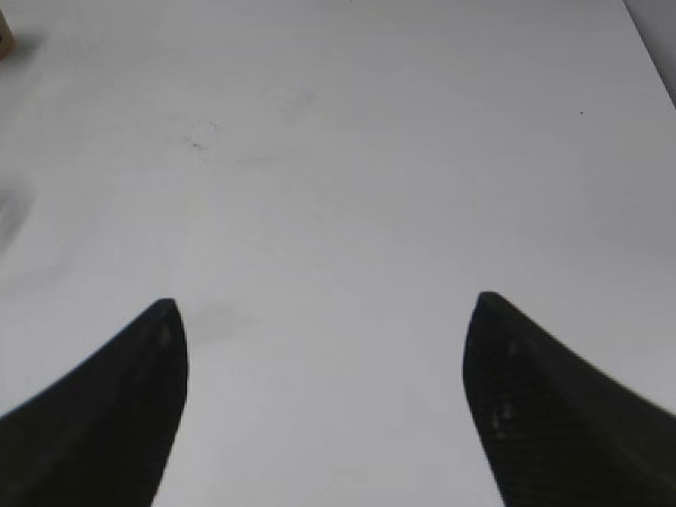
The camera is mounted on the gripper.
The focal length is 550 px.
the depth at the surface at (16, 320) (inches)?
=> about 14 inches
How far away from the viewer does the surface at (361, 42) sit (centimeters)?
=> about 53 centimeters
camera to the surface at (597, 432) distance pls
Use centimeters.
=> about 7 centimeters
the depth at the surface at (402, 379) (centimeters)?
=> about 33 centimeters
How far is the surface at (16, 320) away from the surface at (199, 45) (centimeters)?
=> about 30 centimeters
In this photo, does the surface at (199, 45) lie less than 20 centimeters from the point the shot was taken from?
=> no
